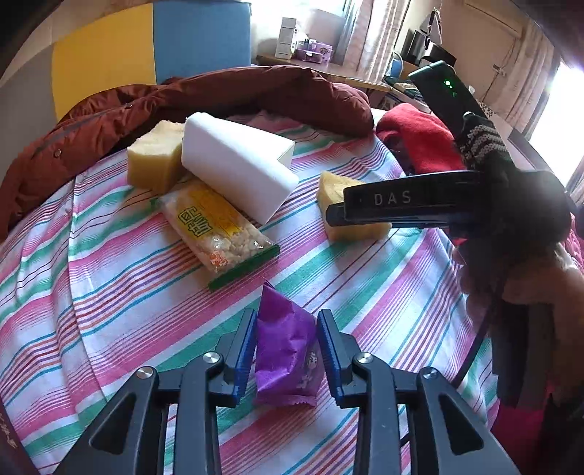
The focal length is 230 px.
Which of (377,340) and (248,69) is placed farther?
(248,69)

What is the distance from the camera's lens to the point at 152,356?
0.12m

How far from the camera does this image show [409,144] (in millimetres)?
269

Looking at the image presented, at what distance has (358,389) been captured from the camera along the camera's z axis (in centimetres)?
6.3

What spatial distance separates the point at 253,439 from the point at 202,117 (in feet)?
0.71

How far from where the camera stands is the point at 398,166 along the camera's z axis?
0.897 ft

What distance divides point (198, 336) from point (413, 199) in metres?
0.15

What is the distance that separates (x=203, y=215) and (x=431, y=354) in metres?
0.22

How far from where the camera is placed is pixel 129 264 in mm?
147

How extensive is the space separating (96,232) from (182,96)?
8.70 inches

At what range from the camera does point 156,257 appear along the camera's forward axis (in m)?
0.16

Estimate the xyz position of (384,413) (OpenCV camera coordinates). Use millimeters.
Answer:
(27, 44, 46)

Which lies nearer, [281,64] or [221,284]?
[221,284]

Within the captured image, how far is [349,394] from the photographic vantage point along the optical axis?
62 millimetres

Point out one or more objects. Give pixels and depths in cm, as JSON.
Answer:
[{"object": "purple snack packet", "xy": [286, 354], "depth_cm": 9.9}, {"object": "yellow snack bag", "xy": [215, 233], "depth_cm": 15.7}]

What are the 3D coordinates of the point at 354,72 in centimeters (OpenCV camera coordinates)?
(43.9, -117.8, 104.2)

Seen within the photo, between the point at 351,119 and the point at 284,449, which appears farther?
the point at 351,119

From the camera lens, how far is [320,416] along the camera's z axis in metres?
0.11
